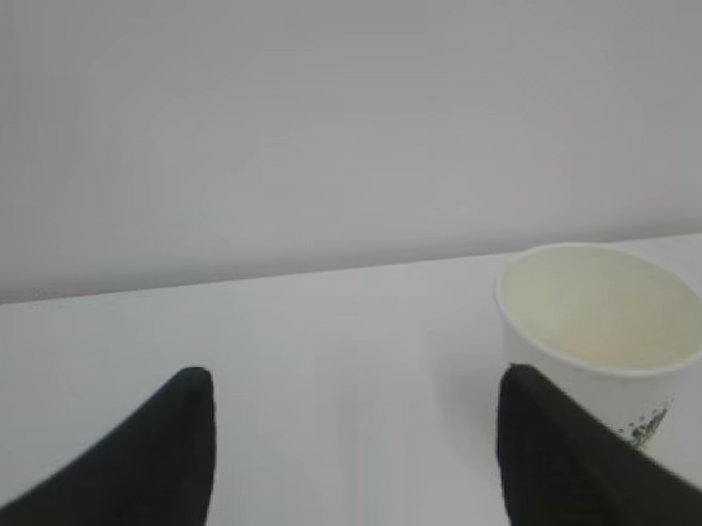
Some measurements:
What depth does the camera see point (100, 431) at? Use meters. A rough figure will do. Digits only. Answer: 0.38
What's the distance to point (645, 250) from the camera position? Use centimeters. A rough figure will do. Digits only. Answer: 49
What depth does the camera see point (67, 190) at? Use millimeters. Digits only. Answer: 453
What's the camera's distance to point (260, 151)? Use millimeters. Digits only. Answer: 445
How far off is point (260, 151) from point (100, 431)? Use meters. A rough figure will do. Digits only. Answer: 0.21
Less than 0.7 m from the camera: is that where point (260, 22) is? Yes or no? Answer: yes
